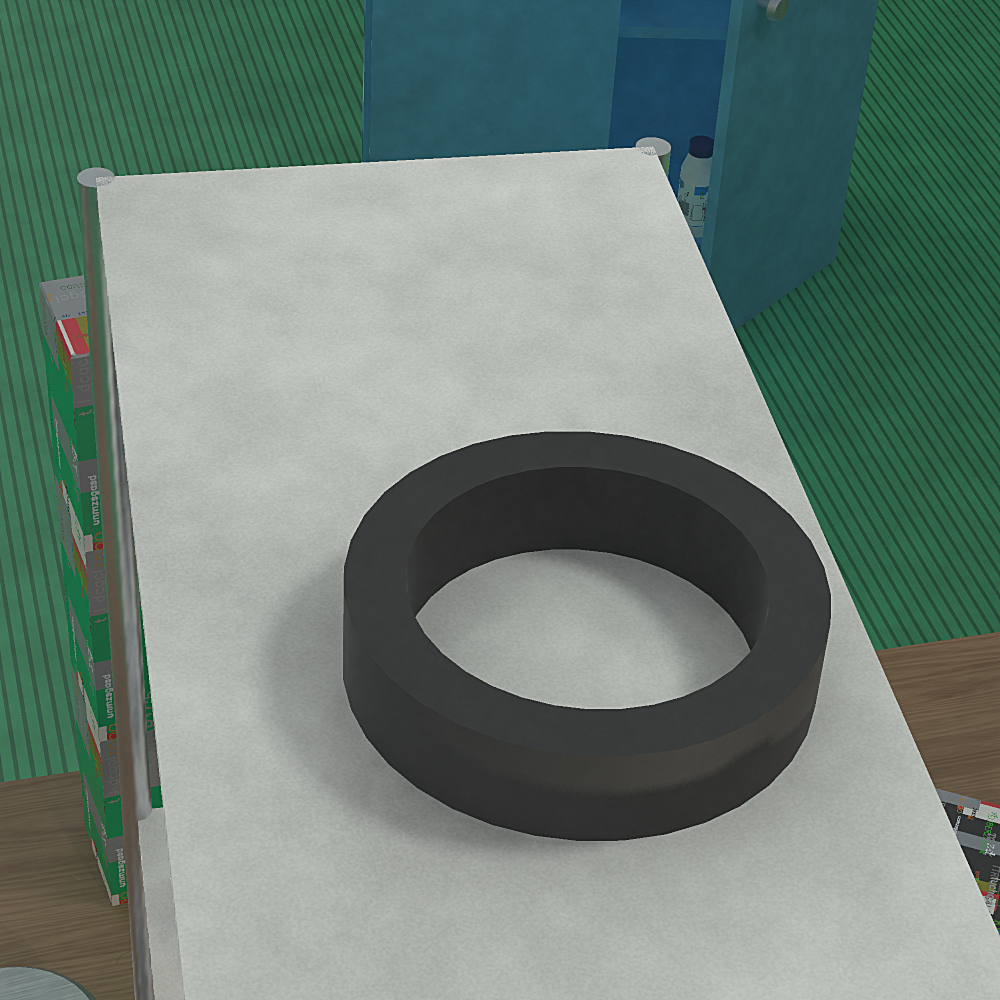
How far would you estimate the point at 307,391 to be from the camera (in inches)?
23.37

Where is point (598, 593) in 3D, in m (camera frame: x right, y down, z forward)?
(0.022, 0.021, 0.542)

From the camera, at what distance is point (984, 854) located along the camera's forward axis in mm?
1155

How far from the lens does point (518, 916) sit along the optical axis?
0.469m

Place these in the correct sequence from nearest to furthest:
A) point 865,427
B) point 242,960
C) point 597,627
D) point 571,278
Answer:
1. point 242,960
2. point 597,627
3. point 571,278
4. point 865,427

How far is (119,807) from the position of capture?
3.547ft

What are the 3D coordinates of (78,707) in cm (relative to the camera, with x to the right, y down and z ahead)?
(-18.9, 9.3, 109.5)

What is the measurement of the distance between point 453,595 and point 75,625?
542 mm

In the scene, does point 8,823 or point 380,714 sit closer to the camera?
point 380,714

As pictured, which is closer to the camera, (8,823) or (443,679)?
(443,679)

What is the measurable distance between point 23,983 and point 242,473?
537 mm

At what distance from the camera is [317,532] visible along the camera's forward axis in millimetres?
553

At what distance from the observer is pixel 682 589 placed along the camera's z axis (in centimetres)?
54.4

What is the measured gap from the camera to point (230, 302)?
62.1 cm

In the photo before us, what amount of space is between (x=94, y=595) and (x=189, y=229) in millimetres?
380

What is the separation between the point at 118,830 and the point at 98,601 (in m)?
0.138

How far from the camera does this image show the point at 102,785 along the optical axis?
1.071 m

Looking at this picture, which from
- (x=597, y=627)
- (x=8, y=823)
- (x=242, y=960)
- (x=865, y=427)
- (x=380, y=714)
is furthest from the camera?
(x=865, y=427)

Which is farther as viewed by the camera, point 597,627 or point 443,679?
point 597,627

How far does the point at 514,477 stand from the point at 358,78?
268.6 centimetres

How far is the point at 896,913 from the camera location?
474mm

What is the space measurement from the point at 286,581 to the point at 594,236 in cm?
16.1

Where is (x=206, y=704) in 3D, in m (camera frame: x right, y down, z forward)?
(-0.061, 0.043, 0.509)
